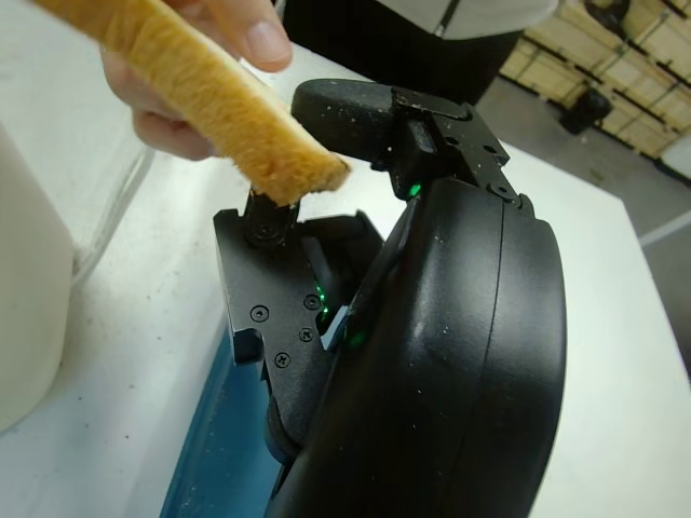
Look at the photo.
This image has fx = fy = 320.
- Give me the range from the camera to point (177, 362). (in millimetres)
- Somewhere near 182 millimetres.
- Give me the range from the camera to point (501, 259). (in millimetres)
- Somewhere near 67 millimetres.
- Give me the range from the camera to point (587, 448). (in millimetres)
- Somewhere near 248 millimetres.
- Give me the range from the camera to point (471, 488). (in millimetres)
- Somewhere near 48 millimetres.
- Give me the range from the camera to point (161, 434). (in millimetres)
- Somewhere near 163 millimetres.
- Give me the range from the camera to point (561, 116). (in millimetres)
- Somewhere near 1691 millimetres.
